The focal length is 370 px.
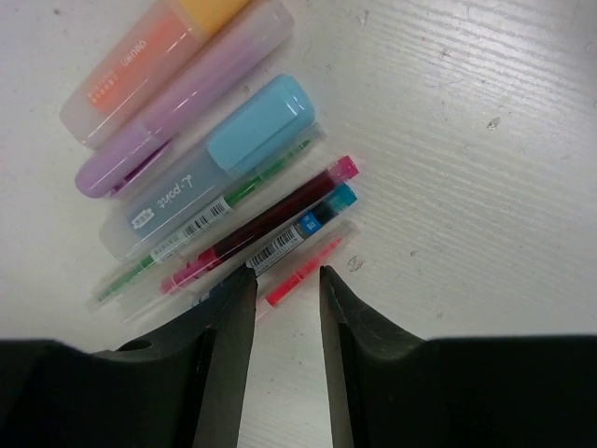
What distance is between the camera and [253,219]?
0.168 meters

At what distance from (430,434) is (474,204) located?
0.141 metres

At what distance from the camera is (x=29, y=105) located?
174mm

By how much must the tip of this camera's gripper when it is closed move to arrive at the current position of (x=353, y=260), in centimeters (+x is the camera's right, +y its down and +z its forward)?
(2.9, -0.4, 2.0)

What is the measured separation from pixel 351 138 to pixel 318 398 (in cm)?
13.2

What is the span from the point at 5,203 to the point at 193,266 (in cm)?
10.8

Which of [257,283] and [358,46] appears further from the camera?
[257,283]

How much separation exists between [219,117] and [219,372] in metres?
0.115

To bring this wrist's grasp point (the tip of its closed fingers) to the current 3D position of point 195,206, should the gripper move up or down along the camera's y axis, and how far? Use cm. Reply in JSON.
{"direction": "up", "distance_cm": 2.8}

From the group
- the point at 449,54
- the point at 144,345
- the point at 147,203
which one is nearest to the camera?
the point at 144,345

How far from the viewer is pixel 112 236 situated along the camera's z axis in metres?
0.173

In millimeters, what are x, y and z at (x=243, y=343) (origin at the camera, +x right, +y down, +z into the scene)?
(-18, 37, 117)

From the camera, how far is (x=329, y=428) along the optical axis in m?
0.197

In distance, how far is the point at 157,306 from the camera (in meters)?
0.190

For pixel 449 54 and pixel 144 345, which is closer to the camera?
pixel 144 345

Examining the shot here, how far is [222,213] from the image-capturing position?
0.541 ft

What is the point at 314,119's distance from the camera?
0.152 metres

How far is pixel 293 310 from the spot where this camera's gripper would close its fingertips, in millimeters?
38

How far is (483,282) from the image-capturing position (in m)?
0.163

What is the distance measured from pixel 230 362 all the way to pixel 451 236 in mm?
111

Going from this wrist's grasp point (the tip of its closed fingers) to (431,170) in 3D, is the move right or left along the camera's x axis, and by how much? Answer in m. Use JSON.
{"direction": "right", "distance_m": 0.060}

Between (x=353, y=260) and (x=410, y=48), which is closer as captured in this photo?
(x=410, y=48)

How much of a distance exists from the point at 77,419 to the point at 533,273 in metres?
0.173

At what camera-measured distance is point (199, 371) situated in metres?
0.068

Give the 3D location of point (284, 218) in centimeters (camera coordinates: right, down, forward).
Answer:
(-0.7, -0.3, 16.4)

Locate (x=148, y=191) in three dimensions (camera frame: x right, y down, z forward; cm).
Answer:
(-6.7, -1.6, 16.3)

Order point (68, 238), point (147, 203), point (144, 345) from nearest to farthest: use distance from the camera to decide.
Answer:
point (144, 345) < point (147, 203) < point (68, 238)
